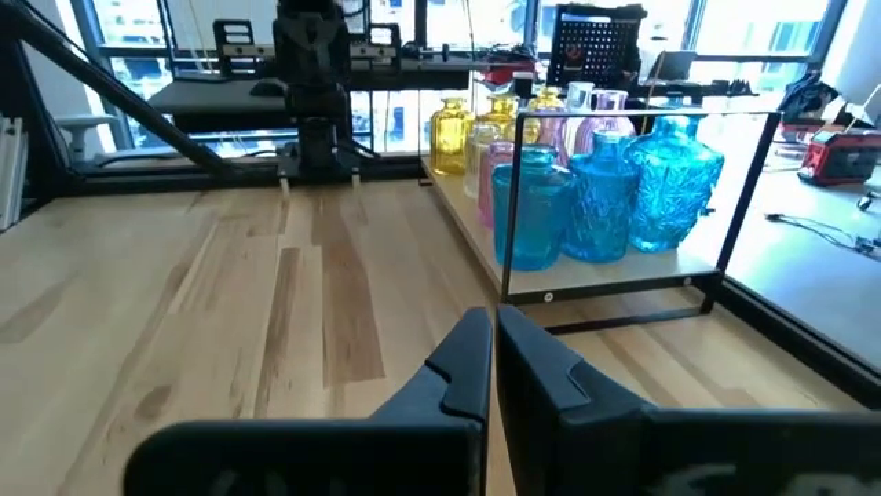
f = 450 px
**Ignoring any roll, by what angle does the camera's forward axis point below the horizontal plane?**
approx. 27 degrees

